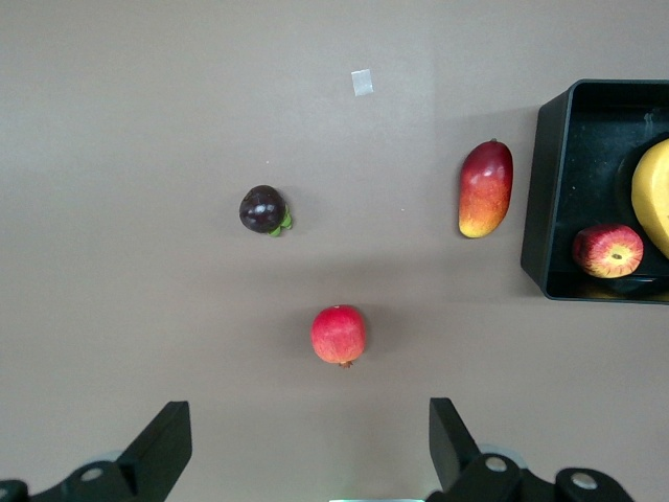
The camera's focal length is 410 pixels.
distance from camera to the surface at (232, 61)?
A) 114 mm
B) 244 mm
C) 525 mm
C
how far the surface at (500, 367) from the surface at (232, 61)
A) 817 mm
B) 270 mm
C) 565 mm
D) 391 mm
C
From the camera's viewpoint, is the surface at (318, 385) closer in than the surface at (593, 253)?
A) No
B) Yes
A
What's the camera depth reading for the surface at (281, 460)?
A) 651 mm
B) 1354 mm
A
